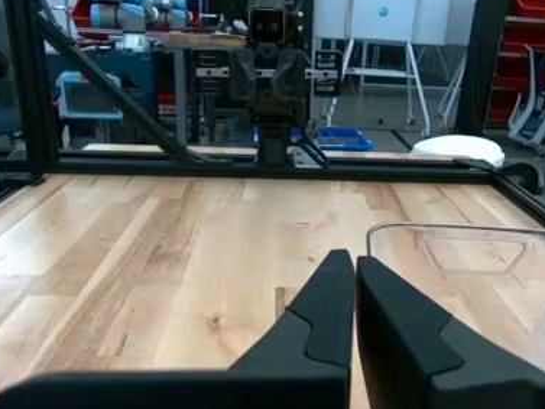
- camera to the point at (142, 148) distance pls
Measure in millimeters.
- 852 mm.
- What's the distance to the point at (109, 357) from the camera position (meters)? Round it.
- 0.36 m.
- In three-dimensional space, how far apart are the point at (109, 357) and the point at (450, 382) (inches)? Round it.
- 14 in.
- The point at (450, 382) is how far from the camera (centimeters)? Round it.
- 5 cm.
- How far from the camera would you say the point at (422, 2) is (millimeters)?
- 4047 mm.
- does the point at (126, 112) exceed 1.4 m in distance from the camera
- No.
